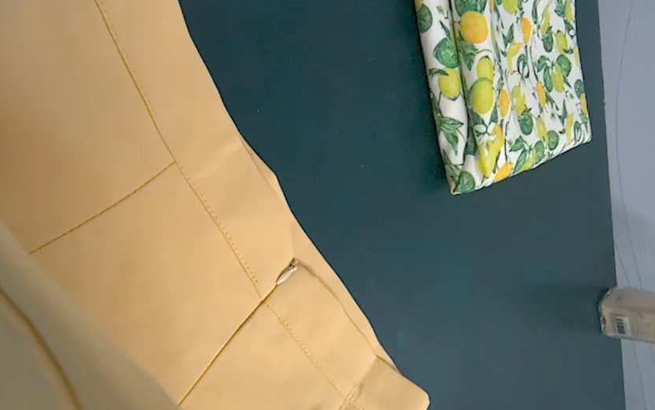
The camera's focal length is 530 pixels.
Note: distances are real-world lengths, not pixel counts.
The straight-line distance between the spot at pixel (168, 245) and the spot at pixel (625, 397) is 64.8 centimetres.
The photo places the spot at pixel (168, 245) at a depth of 26.0 centimetres.
Measured from the camera, the closer of the spot at pixel (625, 397) and the spot at pixel (148, 60) is the spot at pixel (148, 60).
